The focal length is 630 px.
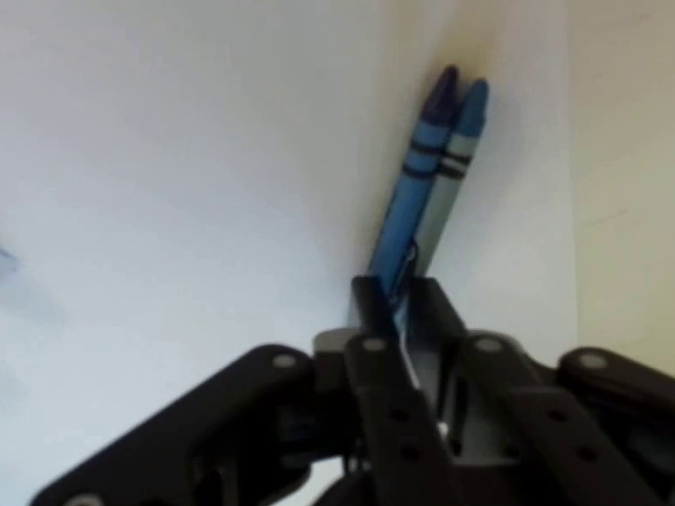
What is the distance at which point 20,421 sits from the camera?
6.92 inches

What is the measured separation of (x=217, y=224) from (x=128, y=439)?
0.069 meters

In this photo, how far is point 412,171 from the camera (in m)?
0.151

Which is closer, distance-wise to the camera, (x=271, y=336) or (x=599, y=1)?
(x=599, y=1)

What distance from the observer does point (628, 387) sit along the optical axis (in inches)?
4.63

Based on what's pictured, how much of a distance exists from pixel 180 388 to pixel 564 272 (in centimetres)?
12.1

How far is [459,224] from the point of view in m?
0.174

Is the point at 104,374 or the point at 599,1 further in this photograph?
the point at 104,374

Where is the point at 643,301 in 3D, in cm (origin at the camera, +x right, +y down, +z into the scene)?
(9.8, 1.6, 21.3)

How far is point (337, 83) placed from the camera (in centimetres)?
14.1

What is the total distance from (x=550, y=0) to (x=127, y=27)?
0.301ft

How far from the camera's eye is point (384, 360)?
0.123m

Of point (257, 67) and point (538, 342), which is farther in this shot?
point (538, 342)

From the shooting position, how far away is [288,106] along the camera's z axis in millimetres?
141

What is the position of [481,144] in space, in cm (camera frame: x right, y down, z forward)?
(3.6, -2.7, 16.1)

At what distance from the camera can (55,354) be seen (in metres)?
0.165

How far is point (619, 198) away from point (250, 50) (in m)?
0.114

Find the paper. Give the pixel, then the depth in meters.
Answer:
[157, 159], 0.140 meters
